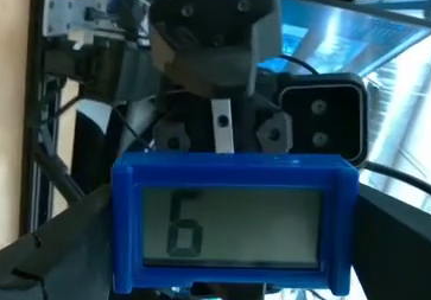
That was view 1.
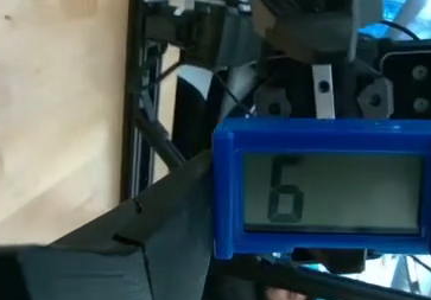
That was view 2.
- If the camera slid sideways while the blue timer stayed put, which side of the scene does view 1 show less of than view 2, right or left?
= left
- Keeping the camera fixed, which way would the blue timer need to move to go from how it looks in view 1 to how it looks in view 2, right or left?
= right
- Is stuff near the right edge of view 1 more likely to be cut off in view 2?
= yes
